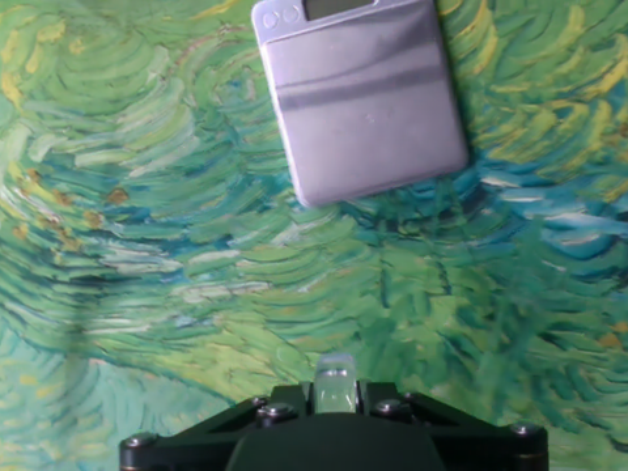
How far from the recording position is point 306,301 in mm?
373

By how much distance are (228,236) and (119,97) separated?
0.111 meters

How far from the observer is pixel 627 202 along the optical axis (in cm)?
34.3

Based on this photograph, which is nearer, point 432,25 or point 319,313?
point 432,25

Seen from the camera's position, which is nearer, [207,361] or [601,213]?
[601,213]

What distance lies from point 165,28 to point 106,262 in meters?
0.152

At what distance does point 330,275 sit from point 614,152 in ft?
0.606

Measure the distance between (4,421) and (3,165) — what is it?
0.169 m

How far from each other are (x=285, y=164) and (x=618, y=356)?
23.3 cm

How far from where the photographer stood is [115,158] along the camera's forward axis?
383 mm

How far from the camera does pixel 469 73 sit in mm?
350

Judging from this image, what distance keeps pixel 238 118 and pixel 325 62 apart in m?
0.065

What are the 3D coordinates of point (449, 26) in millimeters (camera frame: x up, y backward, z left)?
(125, -349, -81)

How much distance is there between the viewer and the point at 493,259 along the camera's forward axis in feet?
1.163

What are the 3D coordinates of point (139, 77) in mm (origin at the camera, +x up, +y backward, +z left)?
(99, -377, 109)

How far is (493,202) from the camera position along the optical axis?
0.354m

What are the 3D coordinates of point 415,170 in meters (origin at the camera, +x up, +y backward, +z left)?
(0.038, -0.345, -0.060)

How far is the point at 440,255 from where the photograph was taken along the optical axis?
0.358 metres

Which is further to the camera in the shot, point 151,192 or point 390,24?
point 151,192

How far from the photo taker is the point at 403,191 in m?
0.362

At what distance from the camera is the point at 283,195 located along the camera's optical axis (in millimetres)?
371
